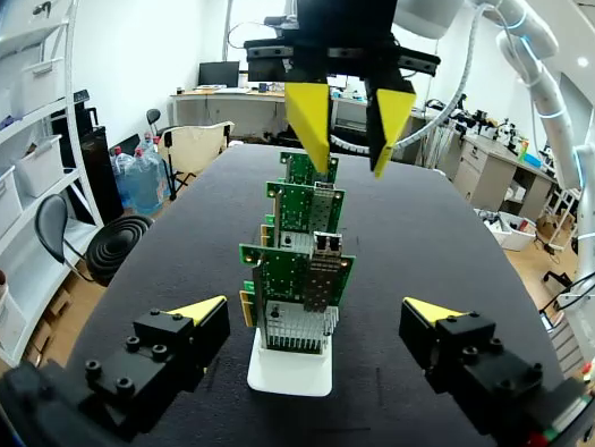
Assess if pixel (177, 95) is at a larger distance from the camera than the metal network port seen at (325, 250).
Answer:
yes
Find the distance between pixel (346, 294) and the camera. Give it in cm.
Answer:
29.1 cm
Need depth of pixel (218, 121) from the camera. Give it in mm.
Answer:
2939 mm
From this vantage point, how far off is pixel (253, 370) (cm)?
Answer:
19.6 cm
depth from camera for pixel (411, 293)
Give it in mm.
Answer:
293 mm
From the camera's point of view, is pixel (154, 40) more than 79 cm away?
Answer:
yes
